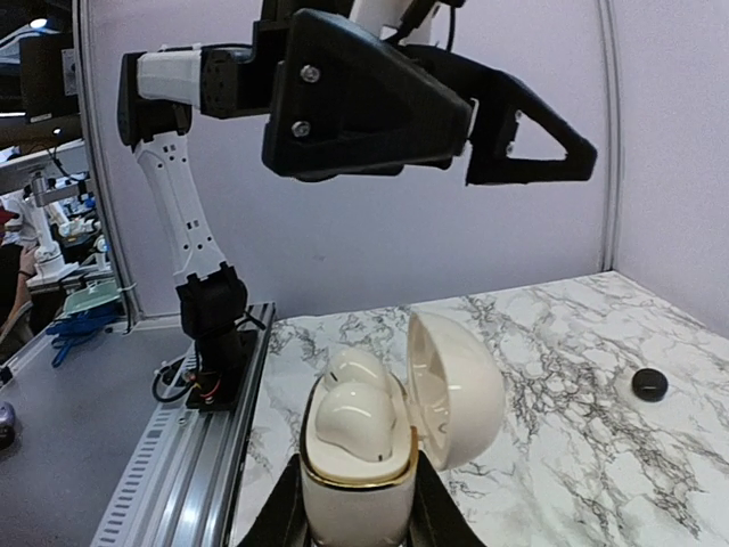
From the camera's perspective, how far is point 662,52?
0.476m

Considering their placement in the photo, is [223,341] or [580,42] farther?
[580,42]

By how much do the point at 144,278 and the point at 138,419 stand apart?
0.353 metres

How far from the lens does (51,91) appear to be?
63.2 cm

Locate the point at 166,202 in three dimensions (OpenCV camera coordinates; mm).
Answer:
(-232, -85, 444)

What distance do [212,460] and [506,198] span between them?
0.659 metres

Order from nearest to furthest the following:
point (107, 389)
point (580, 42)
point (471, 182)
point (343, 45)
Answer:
point (343, 45) → point (471, 182) → point (107, 389) → point (580, 42)

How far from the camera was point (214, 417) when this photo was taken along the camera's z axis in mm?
438

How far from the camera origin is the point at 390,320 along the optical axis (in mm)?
637

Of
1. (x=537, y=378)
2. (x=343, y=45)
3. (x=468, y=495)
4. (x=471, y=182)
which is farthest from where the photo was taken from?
(x=537, y=378)

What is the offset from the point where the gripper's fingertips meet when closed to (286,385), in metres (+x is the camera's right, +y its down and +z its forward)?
(-0.090, 0.098, 0.399)

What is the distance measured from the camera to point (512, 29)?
604 millimetres

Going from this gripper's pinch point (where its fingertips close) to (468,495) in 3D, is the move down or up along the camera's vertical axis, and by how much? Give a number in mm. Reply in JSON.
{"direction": "down", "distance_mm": 147}

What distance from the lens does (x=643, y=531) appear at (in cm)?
21.2

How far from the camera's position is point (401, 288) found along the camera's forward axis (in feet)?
2.467

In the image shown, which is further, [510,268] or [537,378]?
[510,268]

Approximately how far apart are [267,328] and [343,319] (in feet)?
0.430

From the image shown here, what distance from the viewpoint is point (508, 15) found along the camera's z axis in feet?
1.952

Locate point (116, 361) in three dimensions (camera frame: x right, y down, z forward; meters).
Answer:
(-0.405, 0.155, 0.573)

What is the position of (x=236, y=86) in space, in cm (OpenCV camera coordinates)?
(-8.4, -13.1, 25.0)

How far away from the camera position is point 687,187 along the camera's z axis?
0.499 metres

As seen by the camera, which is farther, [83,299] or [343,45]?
[83,299]

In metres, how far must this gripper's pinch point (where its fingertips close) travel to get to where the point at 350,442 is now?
0.037

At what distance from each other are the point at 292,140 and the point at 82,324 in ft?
2.525

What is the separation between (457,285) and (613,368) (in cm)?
37.3

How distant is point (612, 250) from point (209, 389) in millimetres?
835

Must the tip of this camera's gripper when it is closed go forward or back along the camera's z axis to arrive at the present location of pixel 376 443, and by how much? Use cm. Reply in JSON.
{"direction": "back", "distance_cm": 3.1}
